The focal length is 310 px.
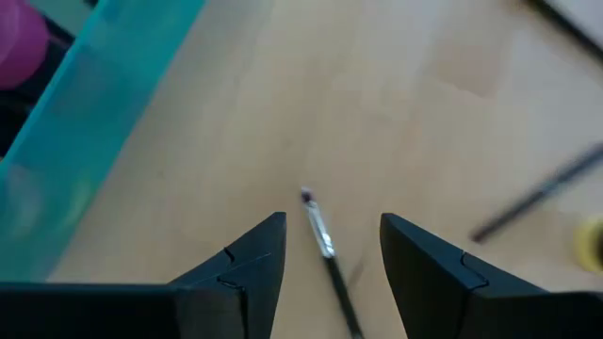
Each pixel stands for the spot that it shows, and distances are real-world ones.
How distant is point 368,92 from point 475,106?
0.065 m

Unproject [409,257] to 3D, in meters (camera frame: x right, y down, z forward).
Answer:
(0.028, 0.023, 0.081)

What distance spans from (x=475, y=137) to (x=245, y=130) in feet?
0.441

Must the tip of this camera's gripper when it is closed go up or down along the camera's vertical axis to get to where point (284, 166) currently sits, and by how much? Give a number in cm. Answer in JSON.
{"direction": "up", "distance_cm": 2.3}

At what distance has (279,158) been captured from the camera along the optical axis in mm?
170

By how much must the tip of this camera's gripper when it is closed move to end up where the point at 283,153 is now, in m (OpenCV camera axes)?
(-0.022, -0.030, 0.061)

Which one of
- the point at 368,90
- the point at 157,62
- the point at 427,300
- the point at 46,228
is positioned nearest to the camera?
the point at 427,300

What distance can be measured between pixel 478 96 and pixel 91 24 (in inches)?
7.59

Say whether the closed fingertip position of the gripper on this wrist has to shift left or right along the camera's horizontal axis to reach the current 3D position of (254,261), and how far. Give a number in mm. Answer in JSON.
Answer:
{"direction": "left", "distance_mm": 21}

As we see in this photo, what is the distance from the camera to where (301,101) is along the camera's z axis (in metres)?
0.173

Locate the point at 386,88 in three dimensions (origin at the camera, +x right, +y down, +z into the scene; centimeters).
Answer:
(4.8, -4.9, 17.7)

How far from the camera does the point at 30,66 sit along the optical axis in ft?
0.326

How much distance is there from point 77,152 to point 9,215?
32mm

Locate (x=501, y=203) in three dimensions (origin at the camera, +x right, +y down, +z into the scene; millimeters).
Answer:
(117, 19, 179)

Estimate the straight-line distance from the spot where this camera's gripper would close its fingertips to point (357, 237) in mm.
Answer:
67

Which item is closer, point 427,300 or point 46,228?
point 427,300

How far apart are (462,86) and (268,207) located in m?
0.134

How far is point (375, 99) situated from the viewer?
17.6 cm

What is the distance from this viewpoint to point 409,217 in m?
0.174

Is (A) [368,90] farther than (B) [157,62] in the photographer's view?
Yes

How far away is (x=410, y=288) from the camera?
3.19 inches

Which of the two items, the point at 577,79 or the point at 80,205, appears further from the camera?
the point at 577,79

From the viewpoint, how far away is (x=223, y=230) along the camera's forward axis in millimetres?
165

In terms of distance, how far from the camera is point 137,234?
16.2 centimetres

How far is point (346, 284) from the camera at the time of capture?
169 millimetres

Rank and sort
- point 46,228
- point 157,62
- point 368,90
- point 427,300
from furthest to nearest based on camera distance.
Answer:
point 368,90, point 157,62, point 46,228, point 427,300

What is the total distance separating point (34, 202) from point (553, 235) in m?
0.263
